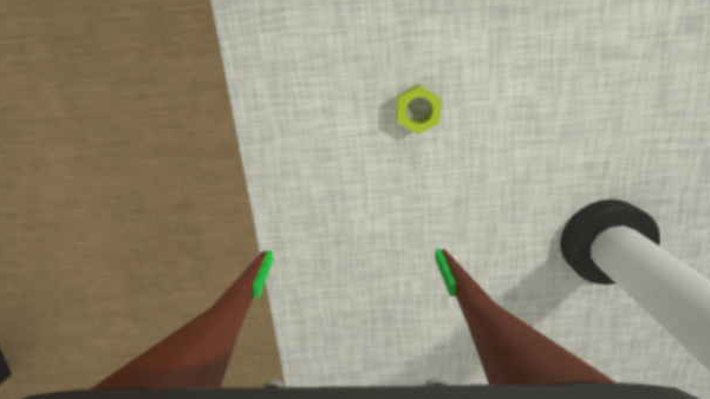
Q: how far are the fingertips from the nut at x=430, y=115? 19.8 cm
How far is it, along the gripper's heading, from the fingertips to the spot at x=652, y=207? 19.2 cm
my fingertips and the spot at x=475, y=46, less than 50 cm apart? Yep
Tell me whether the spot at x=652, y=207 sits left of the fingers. Nope
